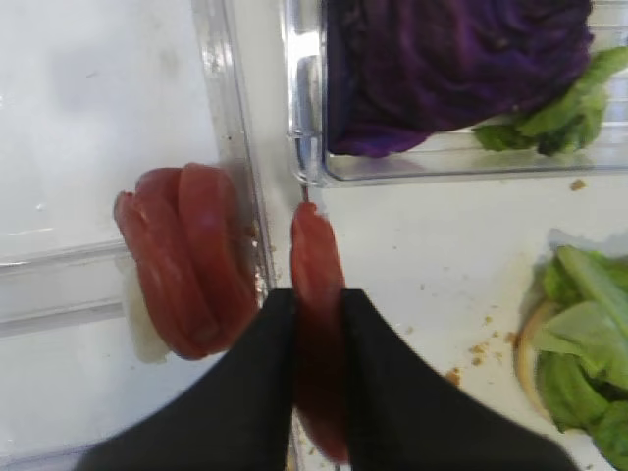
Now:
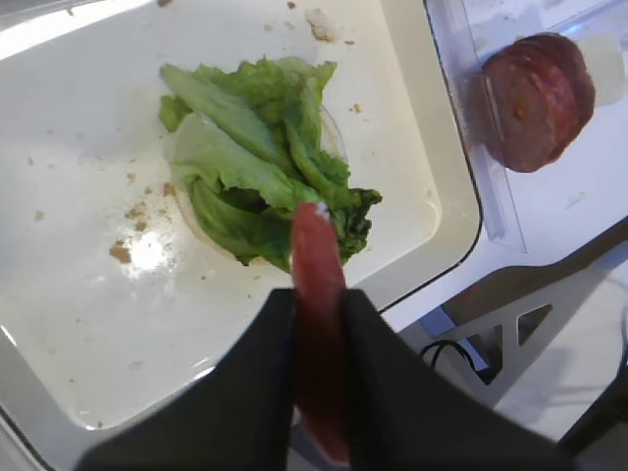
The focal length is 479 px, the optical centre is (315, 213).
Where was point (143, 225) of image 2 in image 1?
[479, 361]
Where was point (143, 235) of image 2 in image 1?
[475, 369]
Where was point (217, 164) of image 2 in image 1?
[612, 360]
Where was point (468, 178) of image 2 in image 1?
out of view
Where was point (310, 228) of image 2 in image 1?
moved
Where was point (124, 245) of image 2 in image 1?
[457, 373]
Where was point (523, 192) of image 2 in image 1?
out of view
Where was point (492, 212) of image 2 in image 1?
out of view
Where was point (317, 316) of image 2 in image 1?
moved
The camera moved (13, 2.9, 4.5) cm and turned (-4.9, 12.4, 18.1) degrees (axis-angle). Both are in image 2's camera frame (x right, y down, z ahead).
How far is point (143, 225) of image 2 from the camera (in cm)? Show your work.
In image 1: (479, 361)
Lens distortion: small
With the camera's turn undone = (479, 361) rotated by (4.9, -12.4, -18.1) degrees = (398, 273)
Shift in x = 398 - 143 = 255 px
Pixels from centre = 398 - 315 = 83 px
Depth = (focal length * move right - pixels from centre * move ahead) / shift = (479 * 13 - 83 * 4.5) / 255 = (6227 - 373.5) / 255 = 5853.5 / 255 = 23.0 cm
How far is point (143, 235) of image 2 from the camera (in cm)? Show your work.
In image 1: (475, 369)
Lens distortion: small
With the camera's turn undone = (475, 369) rotated by (4.9, -12.4, -18.1) degrees = (396, 281)
Shift in x = 396 - 143 = 253 px
Pixels from centre = 396 - 315 = 81 px
Depth = (focal length * move right - pixels from centre * move ahead) / shift = (479 * 13 - 81 * 4.5) / 253 = (6227 - 364.5) / 253 = 5862.5 / 253 = 23.2 cm
